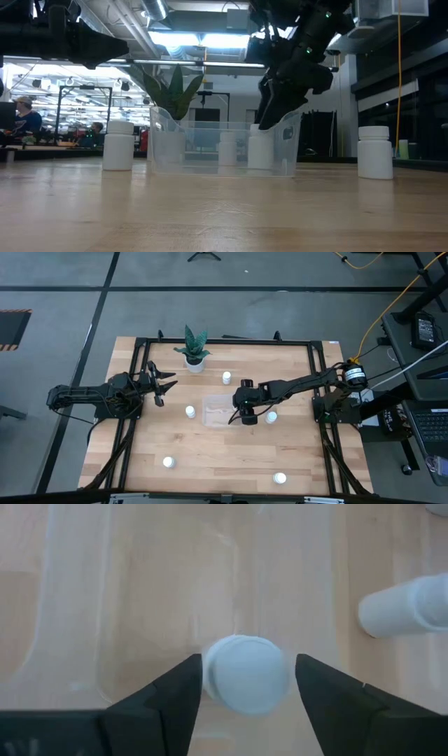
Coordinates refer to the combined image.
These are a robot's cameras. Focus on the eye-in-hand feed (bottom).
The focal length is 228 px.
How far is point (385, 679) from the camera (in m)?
0.192
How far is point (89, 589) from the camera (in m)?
0.157
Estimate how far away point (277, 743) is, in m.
0.168
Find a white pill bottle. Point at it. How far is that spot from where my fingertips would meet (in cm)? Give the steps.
Where the fingertips would meet: pixel (245, 668), depth: about 10.9 cm
White pill bottle: pixel (245, 674), depth: about 10.1 cm
Ahead = object depth - fingertip depth = 10.1 - 10.9 = -0.8 cm
Right of the fingertips: about -0.1 cm
Down from the fingertips: about 0.1 cm
Total distance = sqrt(ahead^2 + right^2 + down^2) = sqrt((-0.8)^2 + (-0.1)^2 + 0.1^2) = 0.8 cm
